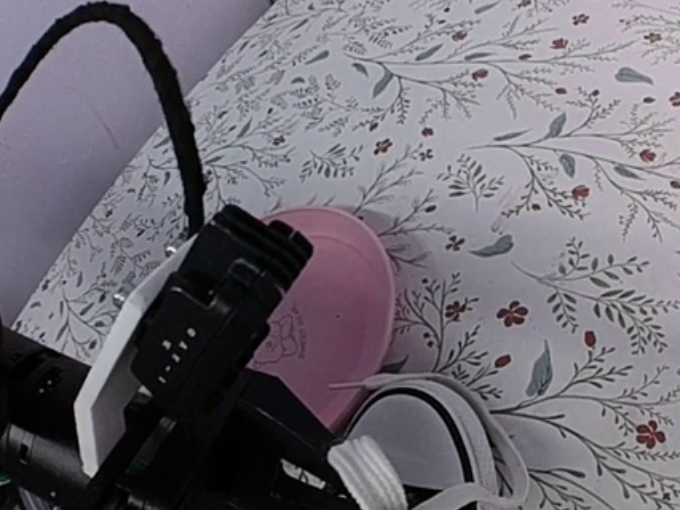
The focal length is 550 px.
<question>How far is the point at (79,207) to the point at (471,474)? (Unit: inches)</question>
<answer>Somewhere around 26.7 inches.</answer>
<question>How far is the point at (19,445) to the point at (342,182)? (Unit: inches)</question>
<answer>Somewhere around 12.7 inches.</answer>
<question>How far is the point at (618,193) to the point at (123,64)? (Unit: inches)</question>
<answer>Somewhere around 26.6 inches.</answer>
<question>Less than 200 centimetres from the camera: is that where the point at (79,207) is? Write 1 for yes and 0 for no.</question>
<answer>1</answer>
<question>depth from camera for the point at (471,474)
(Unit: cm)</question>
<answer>The point at (471,474) sits about 22.7 centimetres away.</answer>
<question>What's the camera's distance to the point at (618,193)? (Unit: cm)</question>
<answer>Its depth is about 30.4 centimetres.</answer>
